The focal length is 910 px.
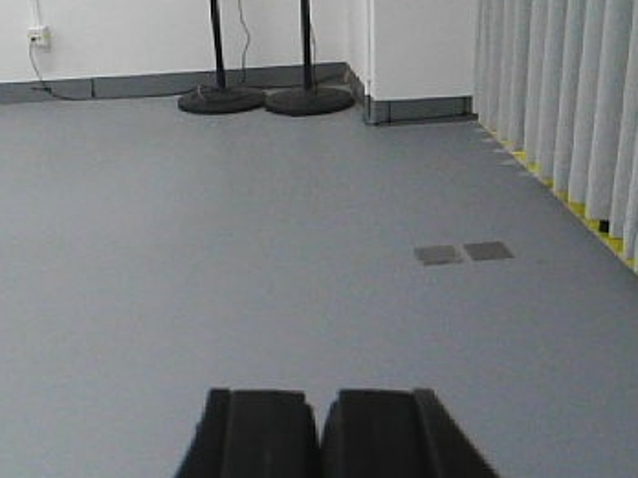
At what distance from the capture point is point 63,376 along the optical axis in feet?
6.454

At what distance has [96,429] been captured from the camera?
1.774 m

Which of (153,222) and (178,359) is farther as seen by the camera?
(153,222)

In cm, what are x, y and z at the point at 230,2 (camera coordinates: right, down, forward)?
(-40.7, -108.2, 412.2)

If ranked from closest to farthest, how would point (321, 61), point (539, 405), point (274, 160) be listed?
point (539, 405) → point (274, 160) → point (321, 61)

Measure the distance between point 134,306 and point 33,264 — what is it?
43.3 cm

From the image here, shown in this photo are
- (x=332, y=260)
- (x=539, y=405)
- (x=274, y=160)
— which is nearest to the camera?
(x=539, y=405)

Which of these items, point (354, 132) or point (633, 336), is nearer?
point (633, 336)

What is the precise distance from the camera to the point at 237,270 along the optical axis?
2.419 m

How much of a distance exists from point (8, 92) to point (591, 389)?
3273 mm

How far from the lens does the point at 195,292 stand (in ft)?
7.595

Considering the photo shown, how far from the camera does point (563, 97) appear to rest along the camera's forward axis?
2619mm

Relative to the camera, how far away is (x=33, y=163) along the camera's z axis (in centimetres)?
338.0

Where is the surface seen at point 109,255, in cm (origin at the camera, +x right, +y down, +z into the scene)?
(-58.8, 4.6, 254.6)

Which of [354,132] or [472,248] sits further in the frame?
[354,132]

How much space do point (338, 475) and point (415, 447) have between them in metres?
0.010

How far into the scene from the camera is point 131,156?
11.154ft

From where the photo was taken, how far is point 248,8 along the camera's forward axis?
413.3cm

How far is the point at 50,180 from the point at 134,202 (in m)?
0.437

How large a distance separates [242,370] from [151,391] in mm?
196

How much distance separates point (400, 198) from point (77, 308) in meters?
1.089

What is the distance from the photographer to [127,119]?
3.897m

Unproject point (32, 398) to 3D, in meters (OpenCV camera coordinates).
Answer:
(-0.591, 0.328, 1.888)
